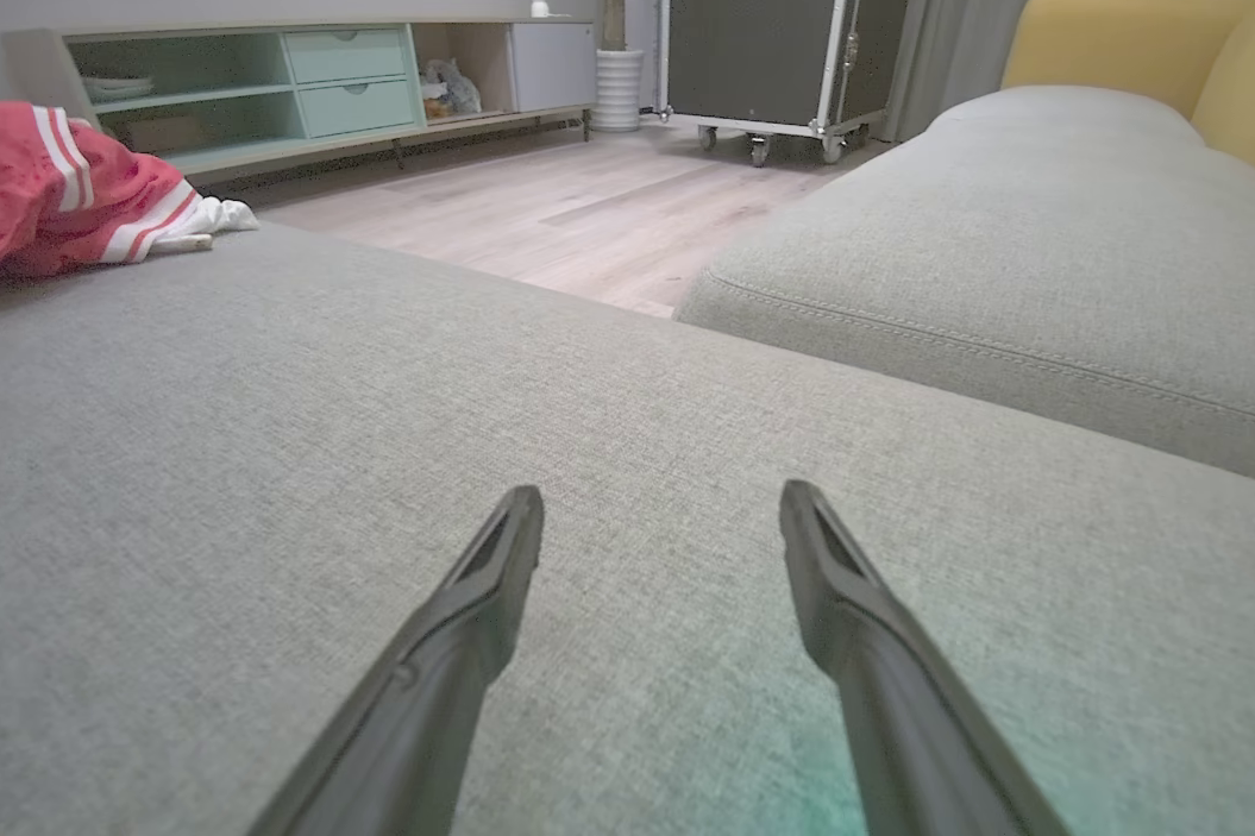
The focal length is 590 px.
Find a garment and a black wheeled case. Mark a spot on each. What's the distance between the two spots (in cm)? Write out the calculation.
Garment: pixel (33, 194), depth ≈ 26.1 cm
Black wheeled case: pixel (771, 50), depth ≈ 216.6 cm
Difference in the image plane ≈ 157.6 cm
Depth difference = 216.6 - 26.1 = 190.5 cm
Straight-line distance = √(difference in the image plane² + depth difference²) = √(157.6² + 190.5²) = 247.2 cm
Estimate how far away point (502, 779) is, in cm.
9.7
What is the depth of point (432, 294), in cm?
28.6
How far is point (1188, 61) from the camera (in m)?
1.761
